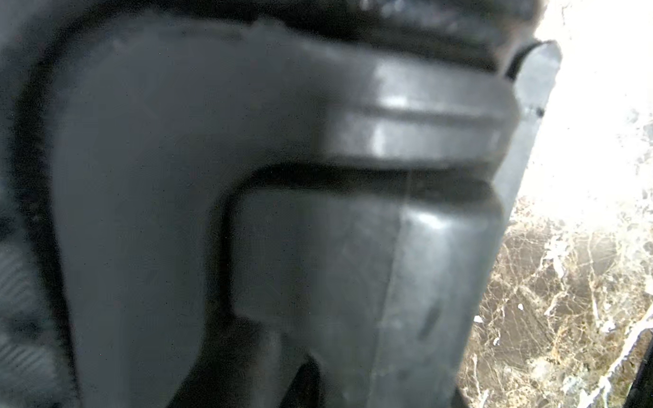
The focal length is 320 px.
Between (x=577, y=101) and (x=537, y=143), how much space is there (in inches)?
1.37

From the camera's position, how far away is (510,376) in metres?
0.274

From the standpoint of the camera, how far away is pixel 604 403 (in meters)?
0.254

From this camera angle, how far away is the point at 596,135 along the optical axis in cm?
20.0

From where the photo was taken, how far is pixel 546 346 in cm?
25.6

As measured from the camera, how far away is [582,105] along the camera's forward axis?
197mm

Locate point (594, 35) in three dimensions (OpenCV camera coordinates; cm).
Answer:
(17.3, -10.2, 18.4)

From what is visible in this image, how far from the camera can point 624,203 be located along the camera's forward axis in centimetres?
20.6

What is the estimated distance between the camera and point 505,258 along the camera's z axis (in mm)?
244

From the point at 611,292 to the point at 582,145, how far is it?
115 millimetres

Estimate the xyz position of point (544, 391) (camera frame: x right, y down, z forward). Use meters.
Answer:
(0.198, 0.159, 0.268)

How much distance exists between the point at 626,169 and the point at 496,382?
0.203 metres

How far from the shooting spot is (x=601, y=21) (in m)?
0.181

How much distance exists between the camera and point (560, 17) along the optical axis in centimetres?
18.7

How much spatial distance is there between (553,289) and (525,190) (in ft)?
0.275

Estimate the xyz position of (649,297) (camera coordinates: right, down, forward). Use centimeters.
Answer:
(25.1, 6.8, 21.8)

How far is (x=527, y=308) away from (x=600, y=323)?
57 millimetres
